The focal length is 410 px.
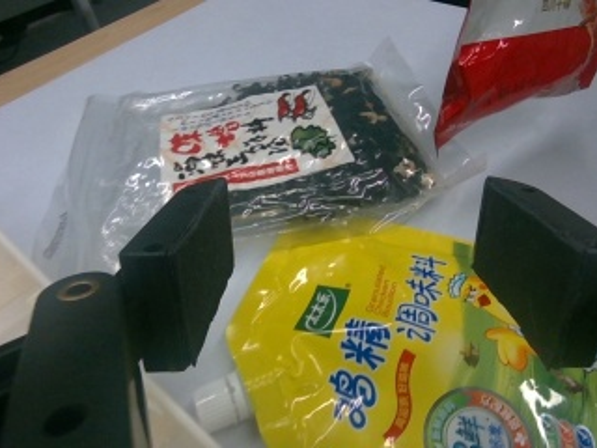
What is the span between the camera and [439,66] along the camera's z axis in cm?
37.7

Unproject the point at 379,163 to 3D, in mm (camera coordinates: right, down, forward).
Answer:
(52, -39, 255)

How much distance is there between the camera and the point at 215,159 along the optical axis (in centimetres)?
27.1

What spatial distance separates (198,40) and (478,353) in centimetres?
40.3

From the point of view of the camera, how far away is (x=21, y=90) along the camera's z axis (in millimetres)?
422

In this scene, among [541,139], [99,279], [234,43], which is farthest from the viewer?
[234,43]

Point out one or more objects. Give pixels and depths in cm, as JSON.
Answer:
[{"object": "yellow spouted pouch", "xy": [383, 344], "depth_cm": 18.7}, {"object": "red snack bag", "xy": [523, 64], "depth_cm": 22.0}]

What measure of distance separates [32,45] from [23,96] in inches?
71.89

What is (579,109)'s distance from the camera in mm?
324

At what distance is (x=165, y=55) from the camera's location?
1.357 feet

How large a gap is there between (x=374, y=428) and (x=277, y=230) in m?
0.117

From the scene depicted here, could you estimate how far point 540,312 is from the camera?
81 mm

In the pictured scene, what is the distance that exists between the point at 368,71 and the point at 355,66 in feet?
0.047

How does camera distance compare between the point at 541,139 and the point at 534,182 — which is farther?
the point at 541,139

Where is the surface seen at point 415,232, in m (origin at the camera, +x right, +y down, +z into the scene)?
(0.072, 0.005, 0.244)

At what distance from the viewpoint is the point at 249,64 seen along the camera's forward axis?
0.394 meters

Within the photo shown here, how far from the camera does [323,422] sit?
0.173 meters

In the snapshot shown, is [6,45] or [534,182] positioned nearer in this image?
[534,182]
